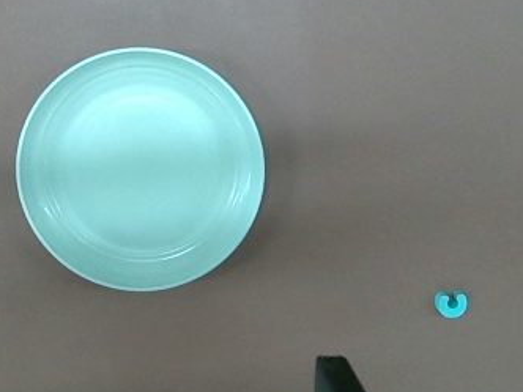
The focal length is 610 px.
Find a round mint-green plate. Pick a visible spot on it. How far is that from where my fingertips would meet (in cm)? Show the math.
Where the fingertips would meet: at (136, 369), depth ≈ 16.4 cm
Round mint-green plate: at (140, 155), depth ≈ 50.7 cm
Forward = object depth - fingertip depth = 50.7 - 16.4 = 34.3 cm
Right of the fingertips ≈ -1.8 cm
Down from the fingertips ≈ -4.9 cm
Total distance = sqrt(forward^2 + right^2 + down^2) = sqrt(34.3^2 + (-1.8)^2 + (-4.9)^2) = 34.7 cm
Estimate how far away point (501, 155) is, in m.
0.509
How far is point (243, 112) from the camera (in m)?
0.482
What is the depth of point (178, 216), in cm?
51.3
